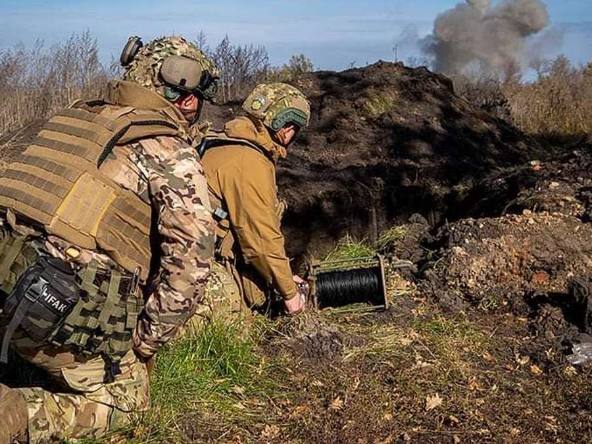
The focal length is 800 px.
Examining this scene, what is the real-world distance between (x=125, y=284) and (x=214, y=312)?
3.87 feet

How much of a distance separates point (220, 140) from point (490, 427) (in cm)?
220

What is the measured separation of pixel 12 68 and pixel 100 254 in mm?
8831

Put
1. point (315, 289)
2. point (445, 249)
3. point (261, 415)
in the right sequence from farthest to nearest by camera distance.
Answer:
point (445, 249)
point (315, 289)
point (261, 415)

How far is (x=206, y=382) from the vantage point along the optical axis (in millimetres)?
4526

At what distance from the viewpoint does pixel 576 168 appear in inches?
321

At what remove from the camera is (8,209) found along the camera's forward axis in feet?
11.9

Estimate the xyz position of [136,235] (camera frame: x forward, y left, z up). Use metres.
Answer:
(3.77, 0.75, -0.07)

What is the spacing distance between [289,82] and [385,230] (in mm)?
4753

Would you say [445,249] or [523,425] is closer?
[523,425]

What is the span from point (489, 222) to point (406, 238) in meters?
0.91

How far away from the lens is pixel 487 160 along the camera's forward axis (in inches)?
432

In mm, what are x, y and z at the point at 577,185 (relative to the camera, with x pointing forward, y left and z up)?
(7679, -2704, 353)

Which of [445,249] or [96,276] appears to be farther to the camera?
[445,249]

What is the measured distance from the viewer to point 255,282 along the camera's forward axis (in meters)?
5.00

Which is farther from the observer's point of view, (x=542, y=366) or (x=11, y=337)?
(x=542, y=366)

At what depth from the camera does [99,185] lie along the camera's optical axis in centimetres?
361

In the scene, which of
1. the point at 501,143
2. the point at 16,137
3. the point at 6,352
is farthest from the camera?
the point at 501,143

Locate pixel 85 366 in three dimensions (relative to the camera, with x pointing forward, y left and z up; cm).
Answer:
(380, 100, -69)

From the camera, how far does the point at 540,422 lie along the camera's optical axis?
440cm

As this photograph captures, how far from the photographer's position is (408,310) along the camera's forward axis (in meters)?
5.74

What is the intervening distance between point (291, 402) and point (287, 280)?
28.5 inches

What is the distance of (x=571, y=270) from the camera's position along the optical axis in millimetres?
6075
